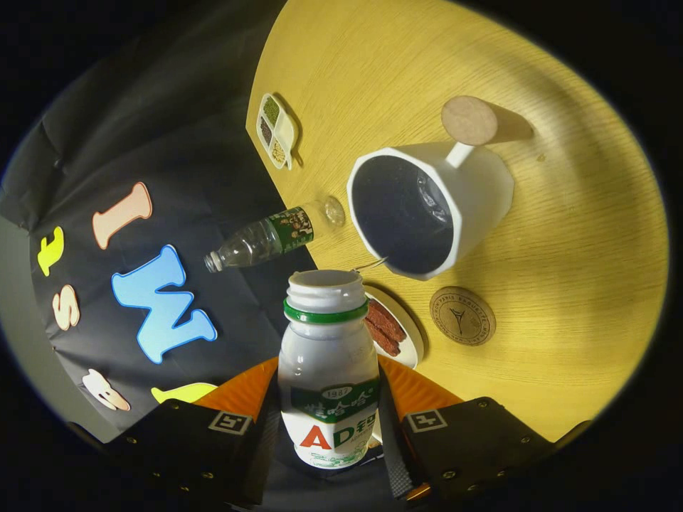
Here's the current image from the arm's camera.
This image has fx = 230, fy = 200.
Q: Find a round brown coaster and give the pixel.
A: x=463, y=315
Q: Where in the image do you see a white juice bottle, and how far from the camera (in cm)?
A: x=328, y=362, 9.1 centimeters
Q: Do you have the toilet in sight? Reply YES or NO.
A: NO
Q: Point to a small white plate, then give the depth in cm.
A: x=410, y=328, 28.7 centimeters
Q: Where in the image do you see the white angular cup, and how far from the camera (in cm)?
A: x=483, y=193, 9.5 centimeters
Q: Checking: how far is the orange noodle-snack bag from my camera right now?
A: There isn't an orange noodle-snack bag in this view.
